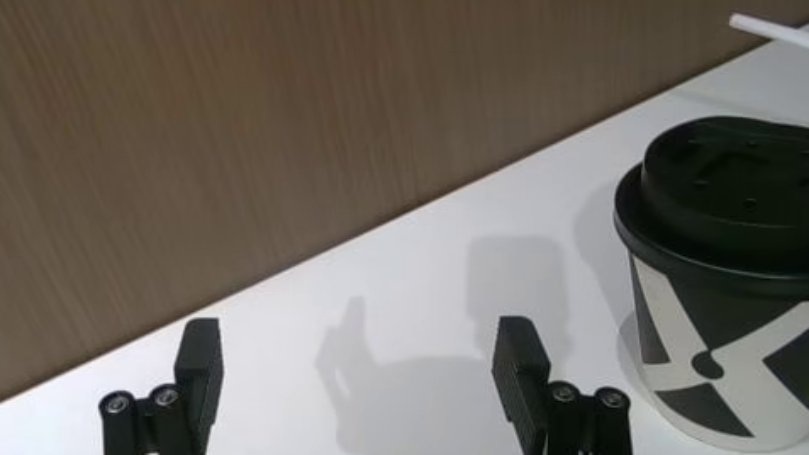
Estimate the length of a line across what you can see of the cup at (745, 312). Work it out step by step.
Real size ≈ 12.5 cm
Opposite edges: (745, 117), (745, 450)
Apparent size = 450 - 117 = 333 px
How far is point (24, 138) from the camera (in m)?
0.33
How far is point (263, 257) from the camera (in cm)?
41.8
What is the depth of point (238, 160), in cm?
38.4
